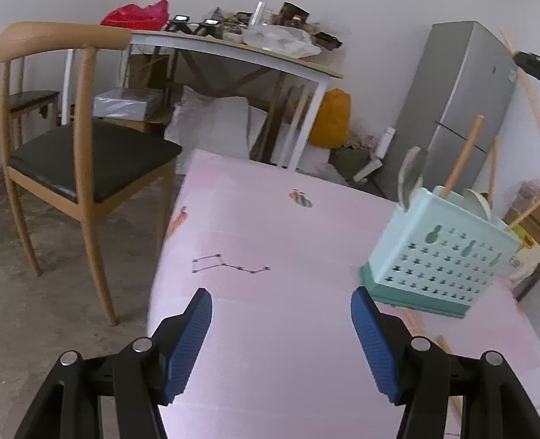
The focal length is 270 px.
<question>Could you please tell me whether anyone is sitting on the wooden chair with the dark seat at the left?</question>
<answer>No, it is empty.</answer>
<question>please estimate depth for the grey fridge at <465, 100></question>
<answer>136.9 centimeters.</answer>
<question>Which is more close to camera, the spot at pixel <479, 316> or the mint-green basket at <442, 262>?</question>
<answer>The nearer one is the mint-green basket at <442, 262>.</answer>
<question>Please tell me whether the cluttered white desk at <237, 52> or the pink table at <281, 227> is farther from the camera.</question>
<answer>The cluttered white desk, by depth.</answer>
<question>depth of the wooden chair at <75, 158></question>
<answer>33.8 centimeters, roughly.</answer>
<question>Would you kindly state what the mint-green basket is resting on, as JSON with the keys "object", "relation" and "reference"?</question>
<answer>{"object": "mint-green basket", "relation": "on", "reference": "pink table"}</answer>
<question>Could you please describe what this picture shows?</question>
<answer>Black gripper fingers reach over a pale pink table holding a mint-green basket of utensils, with a wooden chair to the left and a cluttered desk and a tall grey cabinet-like appliance in the background.</answer>
